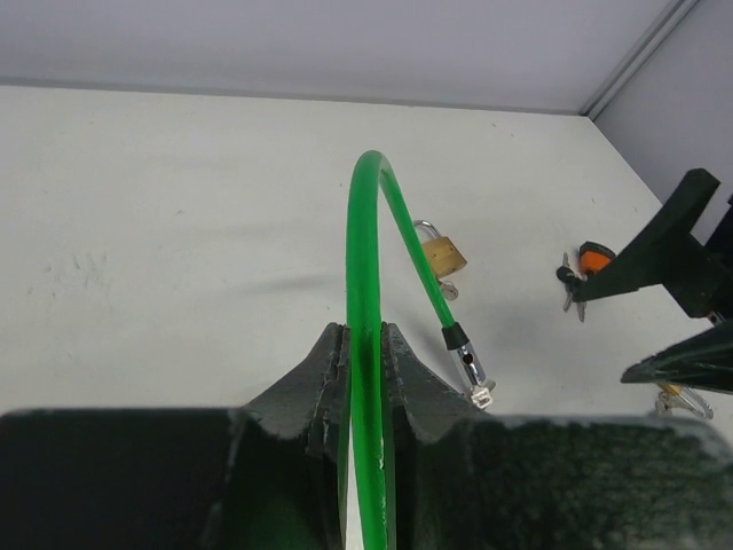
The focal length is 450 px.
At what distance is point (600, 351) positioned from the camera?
0.505 meters

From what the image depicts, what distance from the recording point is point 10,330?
32.0 cm

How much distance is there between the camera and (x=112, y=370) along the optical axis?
0.328 meters

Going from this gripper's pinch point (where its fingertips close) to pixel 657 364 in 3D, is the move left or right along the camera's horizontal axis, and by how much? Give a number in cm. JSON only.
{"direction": "right", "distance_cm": 19.0}

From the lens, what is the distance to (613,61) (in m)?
0.786

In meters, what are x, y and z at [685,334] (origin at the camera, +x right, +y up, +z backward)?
(0.411, -0.070, -0.573)

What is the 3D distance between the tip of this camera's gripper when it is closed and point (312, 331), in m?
0.257

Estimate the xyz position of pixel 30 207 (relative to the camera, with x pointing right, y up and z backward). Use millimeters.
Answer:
(-286, 61, -377)

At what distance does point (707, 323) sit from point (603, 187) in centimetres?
24.9

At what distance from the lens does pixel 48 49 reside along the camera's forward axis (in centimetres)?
45.5

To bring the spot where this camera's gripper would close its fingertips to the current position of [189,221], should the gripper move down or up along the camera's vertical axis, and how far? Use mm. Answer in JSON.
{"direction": "up", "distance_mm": 72}

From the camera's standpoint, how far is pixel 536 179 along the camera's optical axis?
0.659m

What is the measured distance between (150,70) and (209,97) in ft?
0.226

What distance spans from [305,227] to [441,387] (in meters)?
0.389

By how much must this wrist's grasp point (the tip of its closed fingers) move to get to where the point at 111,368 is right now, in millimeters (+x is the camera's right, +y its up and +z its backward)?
(-189, -48, -180)

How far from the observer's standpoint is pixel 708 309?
0.328 m

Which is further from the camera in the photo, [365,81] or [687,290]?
[365,81]

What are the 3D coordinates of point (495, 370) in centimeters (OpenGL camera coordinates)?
(12.7, -9.0, -44.3)

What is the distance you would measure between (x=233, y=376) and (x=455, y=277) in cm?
25.9

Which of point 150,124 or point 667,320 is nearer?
point 150,124

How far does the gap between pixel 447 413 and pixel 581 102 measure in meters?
0.942

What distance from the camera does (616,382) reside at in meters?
0.487

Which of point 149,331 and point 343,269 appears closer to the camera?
point 149,331

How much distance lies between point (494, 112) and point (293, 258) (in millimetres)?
475

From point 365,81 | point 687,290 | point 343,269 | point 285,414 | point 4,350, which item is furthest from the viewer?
point 365,81

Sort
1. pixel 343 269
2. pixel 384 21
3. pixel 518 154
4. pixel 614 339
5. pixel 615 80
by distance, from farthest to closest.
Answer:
1. pixel 615 80
2. pixel 518 154
3. pixel 384 21
4. pixel 614 339
5. pixel 343 269

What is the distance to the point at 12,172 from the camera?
0.390m
